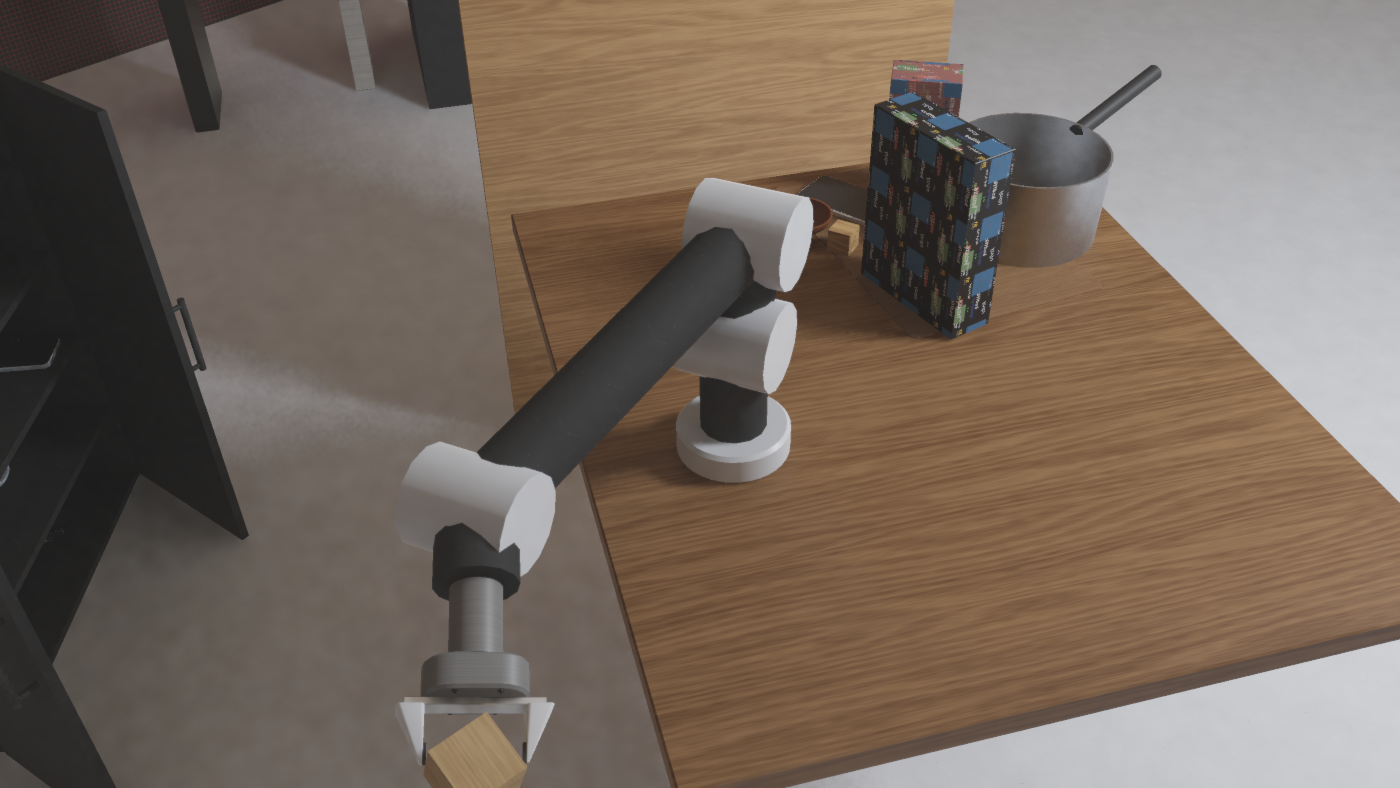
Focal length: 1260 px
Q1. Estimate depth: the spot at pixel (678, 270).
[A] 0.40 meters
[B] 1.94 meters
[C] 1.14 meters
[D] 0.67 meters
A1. C

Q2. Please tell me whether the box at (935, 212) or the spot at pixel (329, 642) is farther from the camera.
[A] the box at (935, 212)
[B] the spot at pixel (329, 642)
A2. B

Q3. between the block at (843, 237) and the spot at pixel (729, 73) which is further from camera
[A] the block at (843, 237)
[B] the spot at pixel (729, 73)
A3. B

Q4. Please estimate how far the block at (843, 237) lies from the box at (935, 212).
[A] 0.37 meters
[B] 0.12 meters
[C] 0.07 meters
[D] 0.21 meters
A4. D

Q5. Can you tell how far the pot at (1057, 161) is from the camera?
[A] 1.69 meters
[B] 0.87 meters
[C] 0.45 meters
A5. A

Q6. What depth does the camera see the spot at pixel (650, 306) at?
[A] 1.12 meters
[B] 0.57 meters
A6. A

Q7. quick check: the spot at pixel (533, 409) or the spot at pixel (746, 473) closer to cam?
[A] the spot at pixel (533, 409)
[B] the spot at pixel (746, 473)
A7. A

